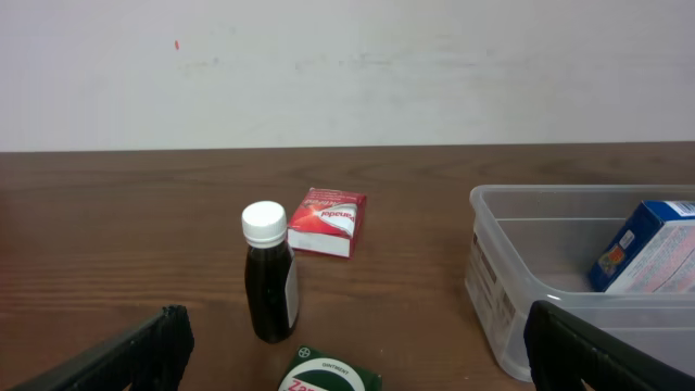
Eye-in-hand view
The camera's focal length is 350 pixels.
How far in front of the end effector tip, along its axis, is the bottle? Use centimeters. Format: JSON
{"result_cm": 13}
How far should the end effector advance along its axis to be level with the red box located at (324, 224)? Use centimeters. Format: JSON
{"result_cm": 25}
Figure out whether the bottle lies left or right of the hand. Format: JSON
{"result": "left"}
How far is the blue box located at (645, 264) beyond where the jaws currently end, along the gripper axis? Use centimeters. Format: JSON
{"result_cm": 16}
right of the claw: the blue box located at (645, 264)? Format: JSON
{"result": true}
how much to nudge the hand left or right for the red box located at (324, 224)
Use centimeters. Format: JSON Use signs: + is right.
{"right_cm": -3}
